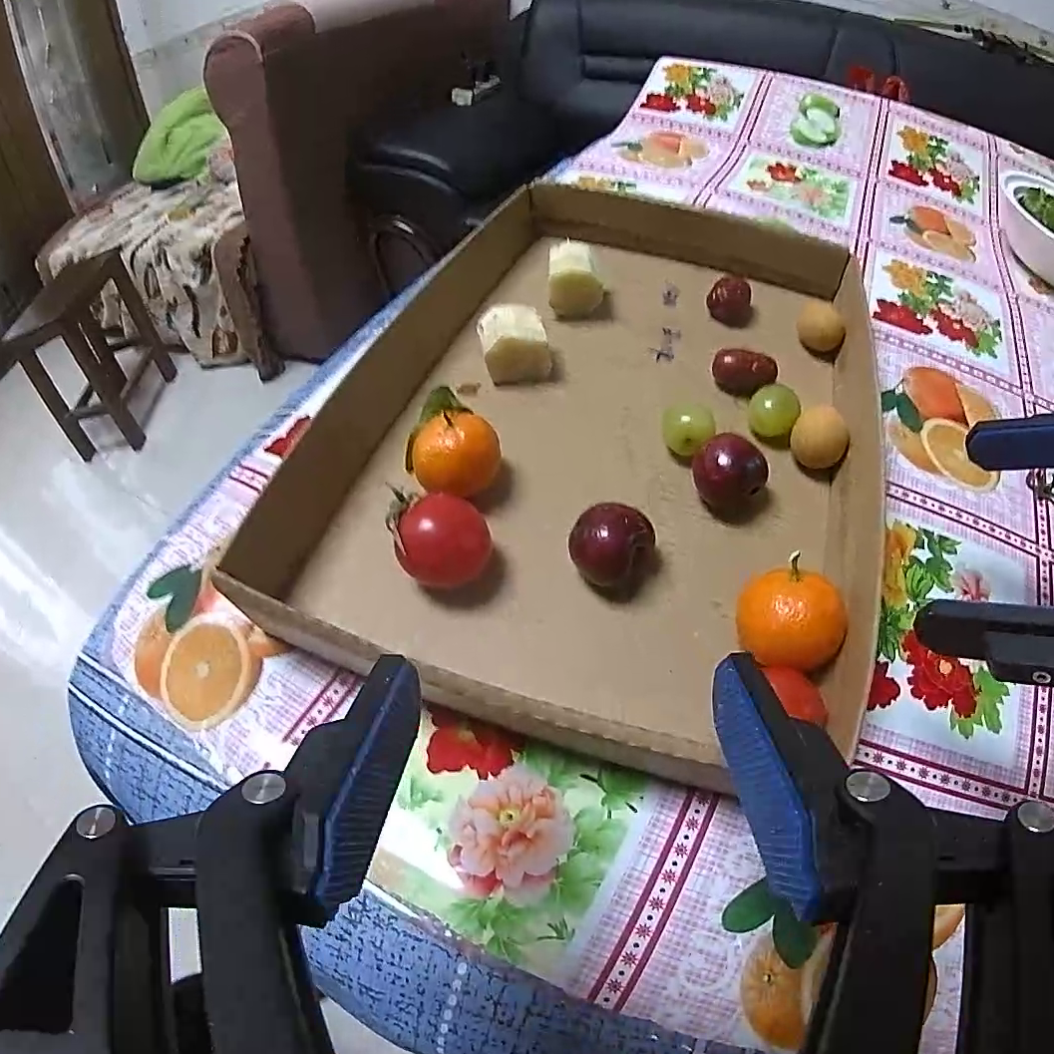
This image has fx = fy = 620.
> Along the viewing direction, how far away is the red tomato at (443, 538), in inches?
7.8 in.
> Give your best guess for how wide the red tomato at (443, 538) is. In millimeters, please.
32 mm.
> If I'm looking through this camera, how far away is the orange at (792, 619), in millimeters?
175 mm.
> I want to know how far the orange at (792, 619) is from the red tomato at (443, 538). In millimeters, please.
113 mm.
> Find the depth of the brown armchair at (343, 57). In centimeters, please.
100.5 cm.
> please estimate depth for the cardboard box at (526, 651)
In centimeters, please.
20.1 cm.
